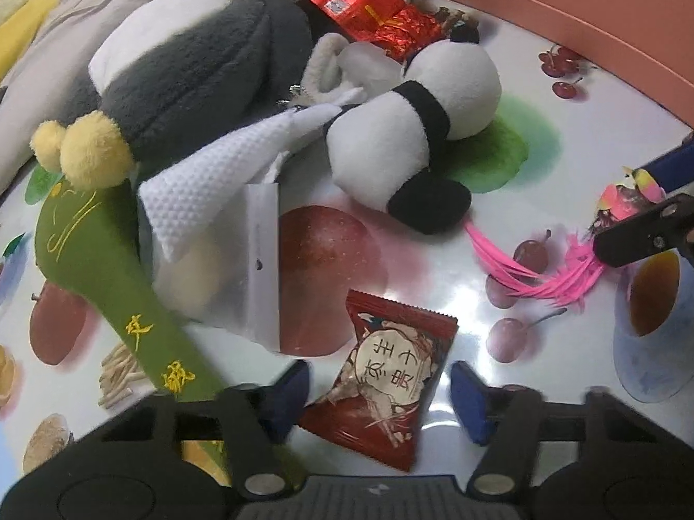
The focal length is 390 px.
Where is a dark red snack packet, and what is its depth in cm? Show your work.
Location: (369, 412)
Edge pixels: (354, 449), (402, 304)
Span in the image = √((402 − 354)² + (449 − 304)²) = 153 px
Actual span ≈ 6.4 cm
Distance = focal length × actual span ÷ span in the image = 390 × 6.4 ÷ 153 = 16.3 cm
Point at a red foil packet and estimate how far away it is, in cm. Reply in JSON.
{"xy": [360, 0], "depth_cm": 24.3}
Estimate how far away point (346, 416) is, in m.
0.15
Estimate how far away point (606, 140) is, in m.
0.20
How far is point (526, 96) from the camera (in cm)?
22.7
